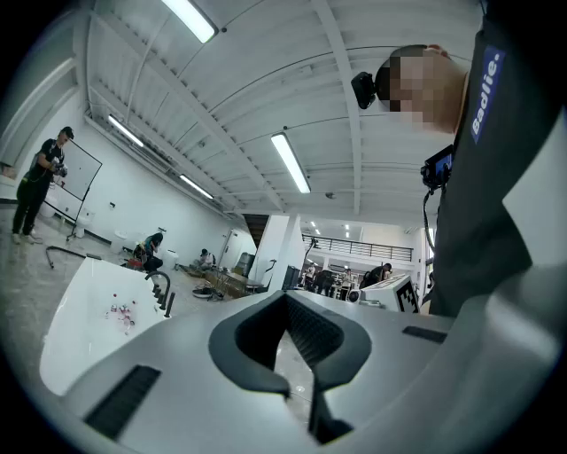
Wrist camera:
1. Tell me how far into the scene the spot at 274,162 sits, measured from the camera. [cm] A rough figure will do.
about 242 cm
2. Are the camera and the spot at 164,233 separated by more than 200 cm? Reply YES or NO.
YES
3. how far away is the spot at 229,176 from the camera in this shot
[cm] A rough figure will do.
about 329 cm
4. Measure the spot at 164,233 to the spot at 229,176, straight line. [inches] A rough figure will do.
about 125 in
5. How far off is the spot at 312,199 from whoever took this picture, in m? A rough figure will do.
about 3.25 m
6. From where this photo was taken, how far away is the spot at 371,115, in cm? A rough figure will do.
about 112 cm
